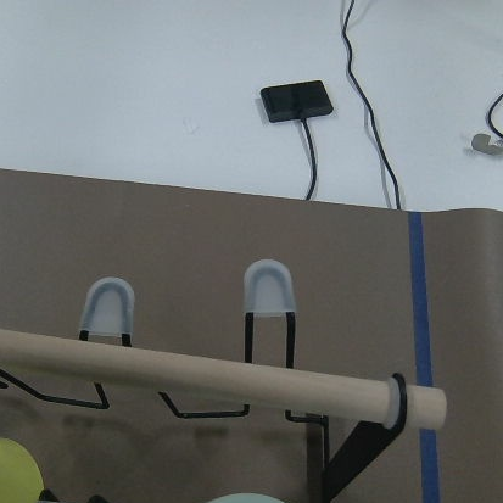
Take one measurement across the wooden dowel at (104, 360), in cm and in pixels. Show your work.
True size ~ 1.2 cm
Endpoints: (102, 381), (107, 345)
Apparent size = sqrt((107 - 102)**2 + (381 - 345)**2) = 36 px
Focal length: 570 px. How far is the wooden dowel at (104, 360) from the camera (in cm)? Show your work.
Depth = focal length * true size / apparent size = 570 * 1.2 / 36 = 19.0 cm
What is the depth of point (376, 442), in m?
0.209
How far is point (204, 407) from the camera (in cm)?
36.7
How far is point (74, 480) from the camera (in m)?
0.345
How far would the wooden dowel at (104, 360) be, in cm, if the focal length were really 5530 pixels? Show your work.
Depth = focal length * true size / apparent size = 5530 * 1.2 / 36 = 184.3 cm
